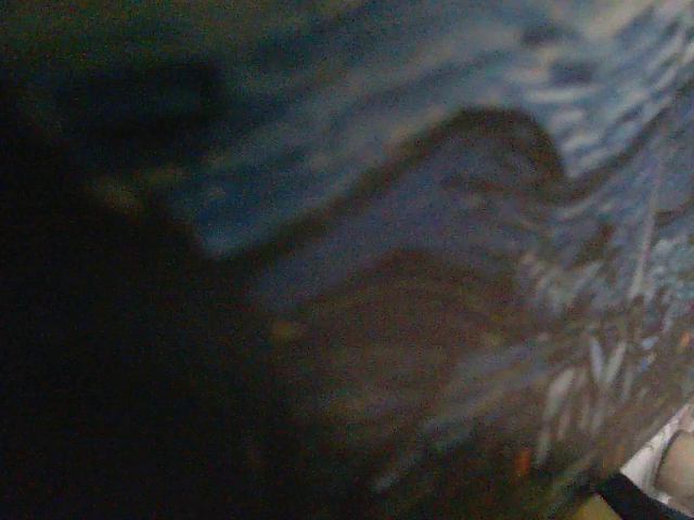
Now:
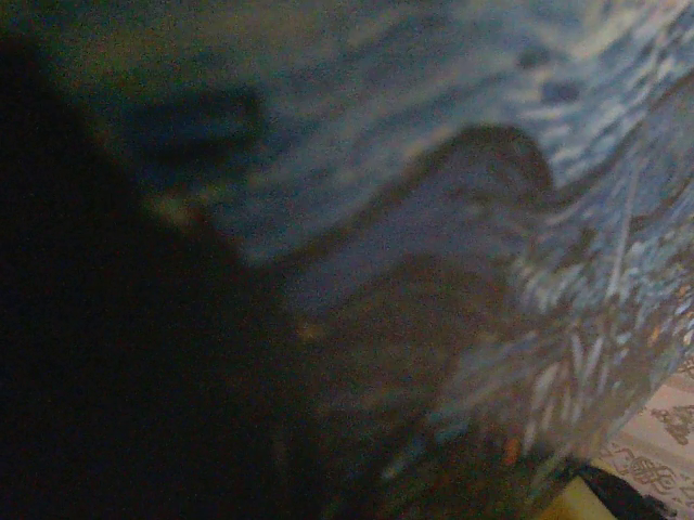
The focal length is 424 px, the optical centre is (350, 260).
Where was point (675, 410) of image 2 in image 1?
out of view
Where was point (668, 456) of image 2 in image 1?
out of view
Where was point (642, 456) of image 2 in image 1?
out of view
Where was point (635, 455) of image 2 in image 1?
out of view
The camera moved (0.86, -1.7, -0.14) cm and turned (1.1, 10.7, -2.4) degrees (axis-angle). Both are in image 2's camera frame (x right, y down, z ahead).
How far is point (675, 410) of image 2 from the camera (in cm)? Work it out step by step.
In image 1: out of view, so can't triangulate
Depth ≈ 50.2 cm
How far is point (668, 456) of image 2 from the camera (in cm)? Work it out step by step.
In image 1: out of view, so can't triangulate
Depth ≈ 49.4 cm
